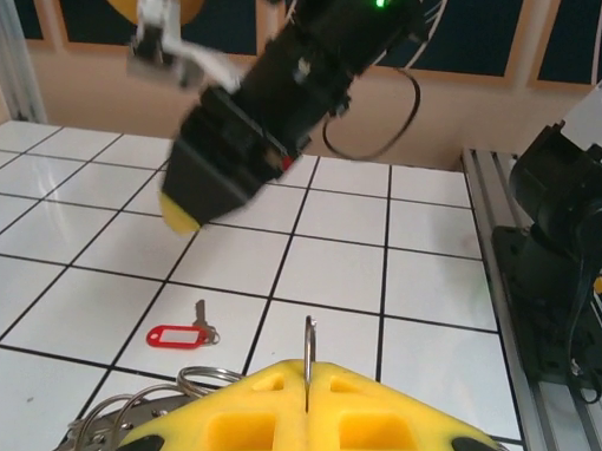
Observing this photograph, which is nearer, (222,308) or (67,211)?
(222,308)

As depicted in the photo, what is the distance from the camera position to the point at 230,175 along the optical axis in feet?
0.885

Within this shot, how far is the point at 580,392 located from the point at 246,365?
0.249 meters

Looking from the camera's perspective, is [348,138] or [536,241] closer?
[536,241]

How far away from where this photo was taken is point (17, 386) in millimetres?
337

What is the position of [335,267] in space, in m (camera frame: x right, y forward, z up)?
(0.034, 0.459, -0.041)

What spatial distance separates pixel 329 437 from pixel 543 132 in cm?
38.3

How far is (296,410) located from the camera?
72 mm

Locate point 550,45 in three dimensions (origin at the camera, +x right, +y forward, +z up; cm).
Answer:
(32.4, 59.5, 23.3)

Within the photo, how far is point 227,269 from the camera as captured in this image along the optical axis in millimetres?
452

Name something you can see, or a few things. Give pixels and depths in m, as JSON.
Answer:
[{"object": "red key", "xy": [183, 337], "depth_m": 0.379}]

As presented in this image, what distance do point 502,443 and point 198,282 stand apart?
276mm

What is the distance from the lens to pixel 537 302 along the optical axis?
403mm

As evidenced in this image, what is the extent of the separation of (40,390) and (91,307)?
0.084 meters

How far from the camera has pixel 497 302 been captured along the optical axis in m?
0.424

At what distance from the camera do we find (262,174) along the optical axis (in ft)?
0.907

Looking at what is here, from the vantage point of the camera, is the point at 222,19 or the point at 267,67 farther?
the point at 222,19

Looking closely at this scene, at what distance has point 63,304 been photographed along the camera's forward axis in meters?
0.406
